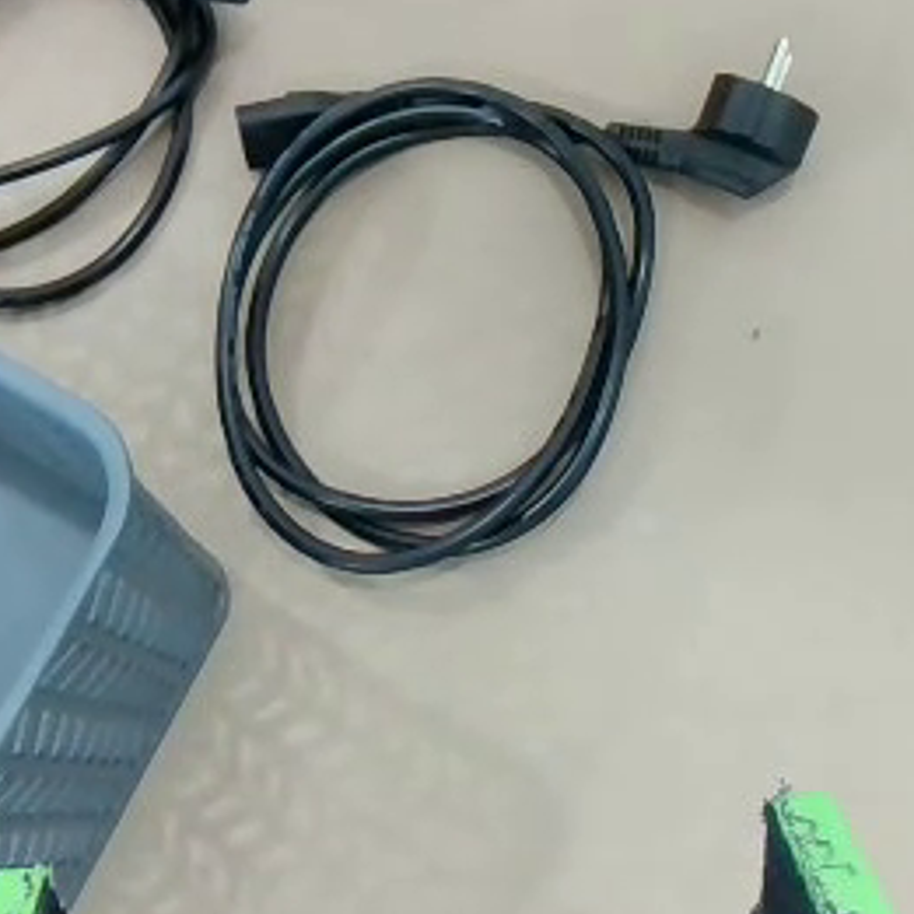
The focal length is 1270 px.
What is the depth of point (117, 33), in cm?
45.9
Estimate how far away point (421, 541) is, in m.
0.39
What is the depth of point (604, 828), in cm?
36.6
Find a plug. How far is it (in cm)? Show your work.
Location: (747, 138)
Endpoints: (706, 99), (752, 193)
Size in pixels = √((752 - 706)² + (193 - 99)²) = 105 px
Real size ≈ 3.4 cm
Depth = focal length · real size / size in pixels = 1270 · 3.4 / 105 = 41.1 cm
